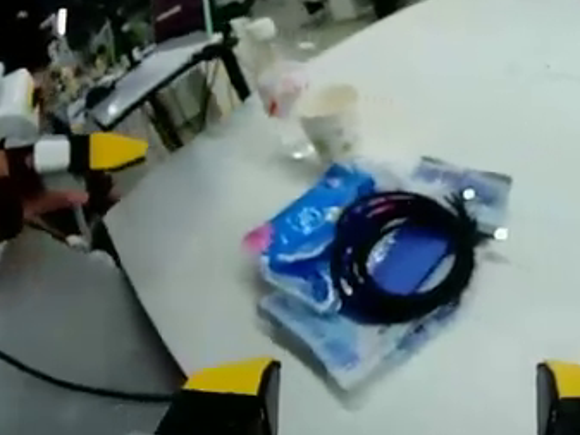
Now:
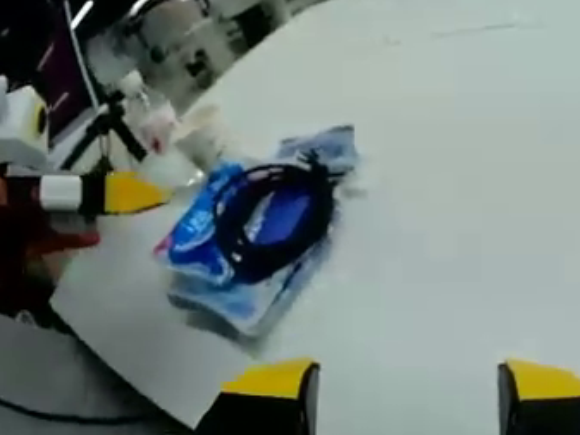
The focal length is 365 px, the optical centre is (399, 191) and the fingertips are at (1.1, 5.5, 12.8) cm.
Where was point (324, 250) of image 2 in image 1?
[451, 316]
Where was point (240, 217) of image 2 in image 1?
[361, 240]
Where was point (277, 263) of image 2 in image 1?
[397, 316]
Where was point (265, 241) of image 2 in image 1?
[388, 284]
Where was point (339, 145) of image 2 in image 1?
[492, 195]
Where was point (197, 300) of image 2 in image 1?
[286, 318]
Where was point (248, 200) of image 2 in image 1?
[375, 223]
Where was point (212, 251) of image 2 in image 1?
[318, 268]
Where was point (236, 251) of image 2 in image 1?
[348, 281]
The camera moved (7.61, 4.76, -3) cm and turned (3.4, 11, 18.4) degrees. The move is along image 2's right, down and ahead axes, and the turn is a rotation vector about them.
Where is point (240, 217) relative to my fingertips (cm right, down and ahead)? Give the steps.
Match in image 1: (361, 240)
Lens distortion: too large to triangulate
Depth by eye ≈ 30.4 cm
Right of the camera ≈ -14.2 cm
Down from the camera ≈ 2.3 cm
Offset = (right, down, depth) − fingertips = (-14.2, 2.3, 30.4) − (1.1, 5.5, 12.8) = (-15.3, -3.2, 17.6) cm
Would the fingertips close on that exact spot? no
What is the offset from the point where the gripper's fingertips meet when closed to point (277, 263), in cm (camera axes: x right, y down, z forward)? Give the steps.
Match in image 1: (397, 316)
Lens distortion: too large to triangulate
Depth by eye ≈ 26.3 cm
Right of the camera ≈ -9.2 cm
Down from the camera ≈ 5.5 cm
Offset = (right, down, depth) − fingertips = (-9.2, 5.5, 26.3) − (1.1, 5.5, 12.8) = (-10.3, 0.0, 13.5) cm
Would the fingertips close on that exact spot? no
